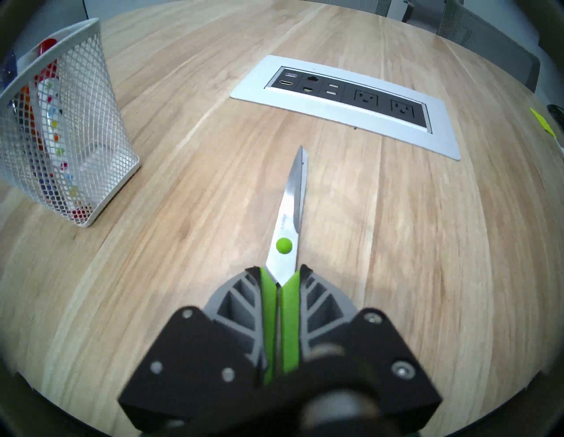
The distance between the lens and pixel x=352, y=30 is 14.8 in.
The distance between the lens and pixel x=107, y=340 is 4.0 in.
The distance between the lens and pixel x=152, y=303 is 4.5 in.
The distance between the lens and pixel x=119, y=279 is 4.7 in.
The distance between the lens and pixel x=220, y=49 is 11.4 in.
